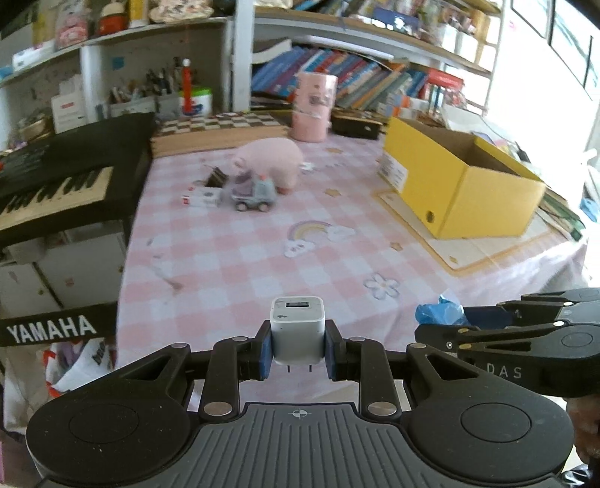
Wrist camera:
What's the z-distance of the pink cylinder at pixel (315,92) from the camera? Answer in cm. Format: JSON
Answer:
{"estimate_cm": 52}
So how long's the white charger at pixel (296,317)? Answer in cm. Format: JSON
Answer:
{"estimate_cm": 3}
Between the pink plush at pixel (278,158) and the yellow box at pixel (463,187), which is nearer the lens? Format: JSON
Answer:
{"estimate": "yellow box"}
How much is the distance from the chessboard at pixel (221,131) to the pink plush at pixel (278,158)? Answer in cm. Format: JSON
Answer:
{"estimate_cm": 21}
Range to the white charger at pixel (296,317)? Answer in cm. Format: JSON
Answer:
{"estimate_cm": 13}
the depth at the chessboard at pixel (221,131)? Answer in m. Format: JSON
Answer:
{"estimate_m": 0.50}
